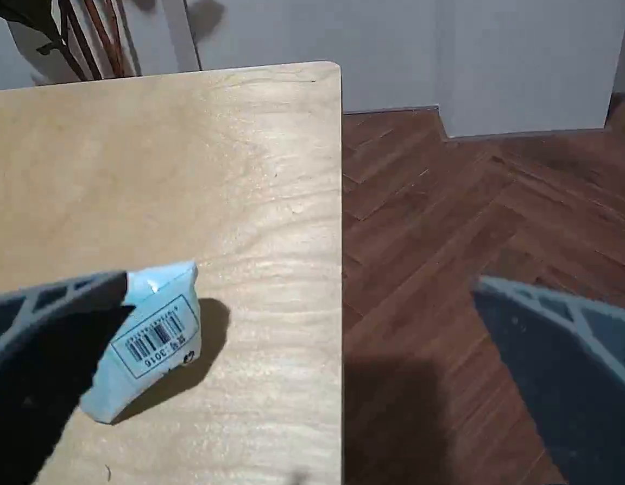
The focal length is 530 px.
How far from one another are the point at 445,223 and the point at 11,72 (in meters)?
1.55

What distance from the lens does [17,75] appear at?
1.72m

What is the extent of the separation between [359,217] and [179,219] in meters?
1.09

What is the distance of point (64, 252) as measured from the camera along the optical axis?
0.33m

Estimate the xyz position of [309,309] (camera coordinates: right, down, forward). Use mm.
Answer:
(-2, 35, 277)

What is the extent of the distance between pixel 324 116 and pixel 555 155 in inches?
51.32

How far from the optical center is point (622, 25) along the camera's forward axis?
1332 mm

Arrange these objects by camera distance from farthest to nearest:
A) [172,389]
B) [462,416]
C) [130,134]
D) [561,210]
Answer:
[561,210]
[462,416]
[130,134]
[172,389]

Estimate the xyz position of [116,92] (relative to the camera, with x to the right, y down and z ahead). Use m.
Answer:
(-0.182, -0.132, 0.465)

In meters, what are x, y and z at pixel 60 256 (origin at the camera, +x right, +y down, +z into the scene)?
(-0.155, 0.012, 0.323)

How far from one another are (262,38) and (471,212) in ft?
2.76

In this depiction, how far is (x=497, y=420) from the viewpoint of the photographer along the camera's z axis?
997 mm

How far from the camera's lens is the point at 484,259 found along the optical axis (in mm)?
1259

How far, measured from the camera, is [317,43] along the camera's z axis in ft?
5.30

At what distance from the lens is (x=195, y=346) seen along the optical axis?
245mm

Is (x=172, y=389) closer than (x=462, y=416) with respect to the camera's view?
Yes

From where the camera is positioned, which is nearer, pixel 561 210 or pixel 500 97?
pixel 561 210

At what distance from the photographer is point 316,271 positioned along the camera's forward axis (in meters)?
0.29

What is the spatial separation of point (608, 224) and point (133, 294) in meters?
1.33

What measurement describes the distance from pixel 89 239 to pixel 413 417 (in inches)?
32.58

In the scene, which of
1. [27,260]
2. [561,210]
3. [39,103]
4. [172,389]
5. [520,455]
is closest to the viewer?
[172,389]

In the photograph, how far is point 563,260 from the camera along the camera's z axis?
123.1 cm

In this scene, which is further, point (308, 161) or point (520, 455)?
point (520, 455)
